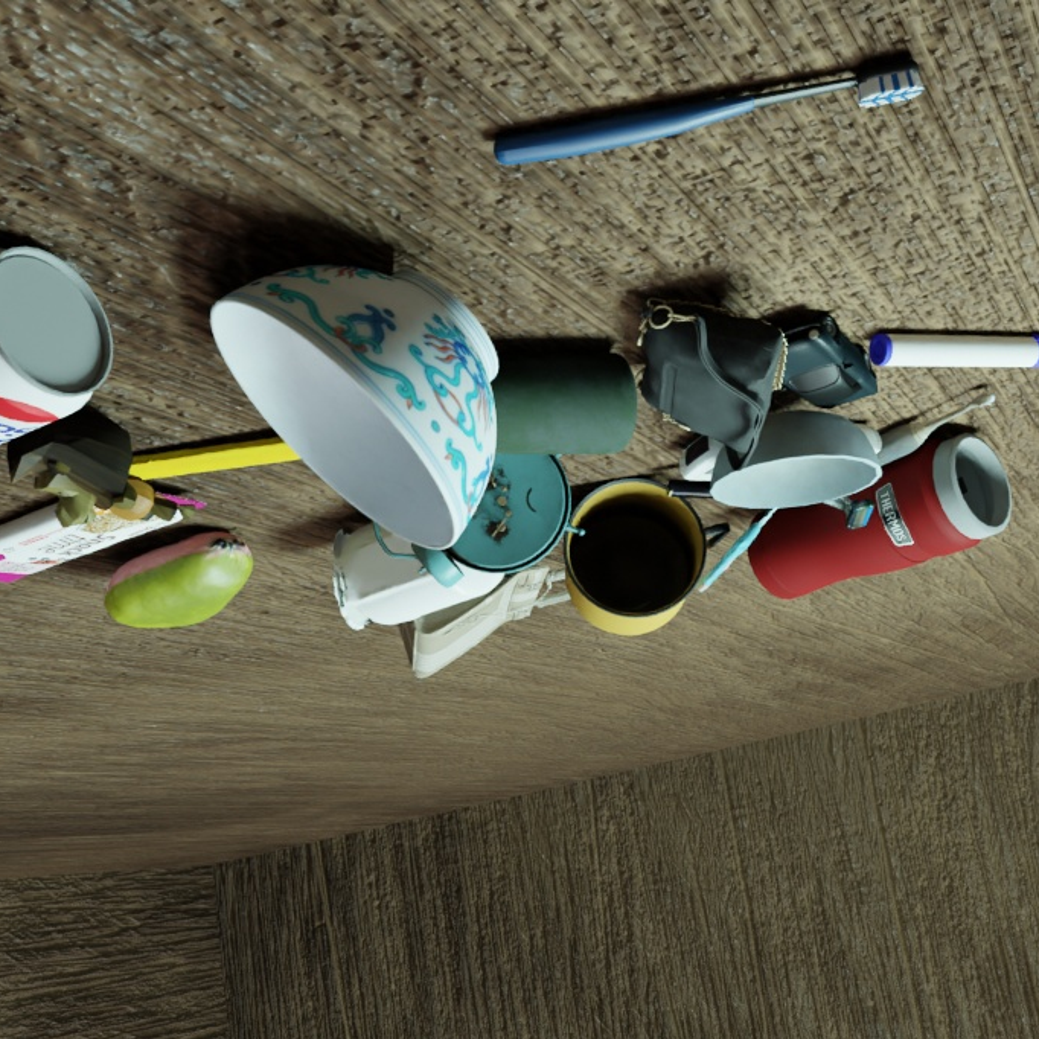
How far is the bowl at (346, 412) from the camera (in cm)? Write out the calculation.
Opposite edges: (217, 301), (456, 540)
True span across the view ≈ 15.1 cm
Span in pixels = √((456 − 217)² + (540 − 301)²) = 338 px
Focal length ≈ 1400 px
Distance = focal length × true span / span in pixels = 1400 × 15.1 / 338 = 62.5 cm
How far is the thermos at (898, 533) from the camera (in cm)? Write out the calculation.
Opposite edges: (761, 585), (1003, 464)
True span across the view ≈ 20.9 cm
Span in pixels = √((1003 − 761)² + (585 − 464)²) = 271 px
Distance = focal length × true span / span in pixels = 1400 × 20.9 / 271 = 108.0 cm
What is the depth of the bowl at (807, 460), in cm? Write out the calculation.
Opposite edges: (716, 466), (882, 466)
True span across the view ≈ 10.4 cm
Span in pixels = 882 − 716 = 166 px
Distance = focal length × true span / span in pixels = 1400 × 10.4 / 166 = 87.7 cm
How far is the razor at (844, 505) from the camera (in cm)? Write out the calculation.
Opposite edges: (669, 494), (872, 515)
True span across the view ≈ 14.3 cm
Span in pixels = √((872 − 669)² + (515 − 494)²) = 204 px
Distance = focal length × true span / span in pixels = 1400 × 14.3 / 204 = 98.1 cm
